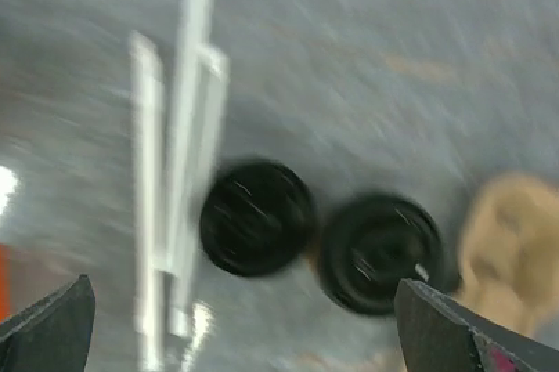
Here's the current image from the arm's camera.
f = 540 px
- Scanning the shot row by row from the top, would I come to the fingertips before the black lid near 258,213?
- No.
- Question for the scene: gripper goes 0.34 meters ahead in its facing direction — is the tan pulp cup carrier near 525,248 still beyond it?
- no
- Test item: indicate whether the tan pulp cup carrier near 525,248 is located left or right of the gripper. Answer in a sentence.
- To bring the tool in line with the tan pulp cup carrier near 525,248, nudge it right.
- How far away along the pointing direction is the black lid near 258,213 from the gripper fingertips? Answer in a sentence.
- Along the tool axis, the black lid near 258,213 sits beyond the tool tip by 19.1 centimeters.
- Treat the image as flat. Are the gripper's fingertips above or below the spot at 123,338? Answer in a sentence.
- The gripper's fingertips appear above the spot at 123,338 in the image.
